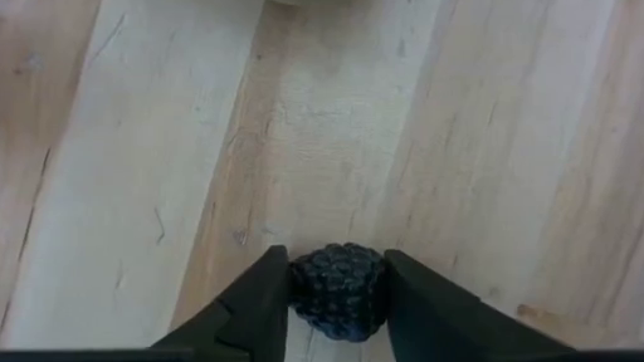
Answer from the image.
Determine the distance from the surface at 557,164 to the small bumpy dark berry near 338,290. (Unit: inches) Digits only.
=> 2.7
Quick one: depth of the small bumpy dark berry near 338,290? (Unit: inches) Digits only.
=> 3.6
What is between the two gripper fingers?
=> A dark, berry-like object is between the gripper fingers.
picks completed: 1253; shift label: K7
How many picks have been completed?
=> 1253 picks
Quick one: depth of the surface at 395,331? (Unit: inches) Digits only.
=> 3.6
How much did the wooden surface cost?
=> I can't tell the price of the wooden surface from a photo.
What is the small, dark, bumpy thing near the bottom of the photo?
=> It looks like a blackberry, possibly a toy one.
